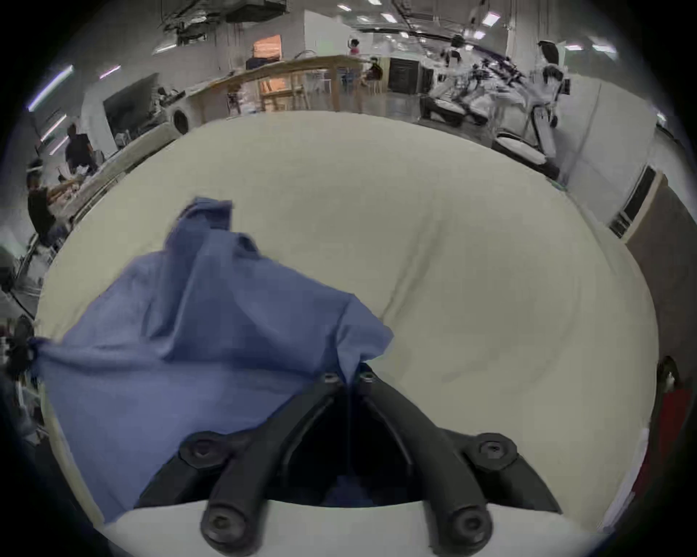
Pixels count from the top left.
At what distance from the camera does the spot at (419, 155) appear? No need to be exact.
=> 0.3m
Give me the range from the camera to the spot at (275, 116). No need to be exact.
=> 0.5m
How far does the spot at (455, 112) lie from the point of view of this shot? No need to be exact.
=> 2.0m
